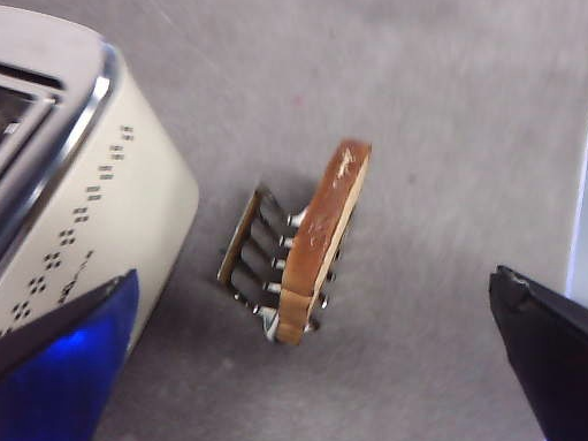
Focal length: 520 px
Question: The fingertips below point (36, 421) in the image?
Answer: No.

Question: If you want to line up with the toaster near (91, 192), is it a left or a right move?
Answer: Left, judging by the image.

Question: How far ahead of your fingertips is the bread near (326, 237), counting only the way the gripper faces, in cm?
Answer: Close to 12.7 cm.

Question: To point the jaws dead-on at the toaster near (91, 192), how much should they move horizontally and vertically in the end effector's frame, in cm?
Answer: It's 12.3 cm left and 3.5 cm down in the gripper's frame.

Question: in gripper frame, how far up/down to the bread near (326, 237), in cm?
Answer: The up/down move of the end effector in its own frame that lines it up with the bread near (326, 237) is 5.0 cm down.

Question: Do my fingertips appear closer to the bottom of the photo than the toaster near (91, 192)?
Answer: Yes.

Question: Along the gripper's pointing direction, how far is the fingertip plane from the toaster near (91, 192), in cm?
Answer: 15.0 cm or so.

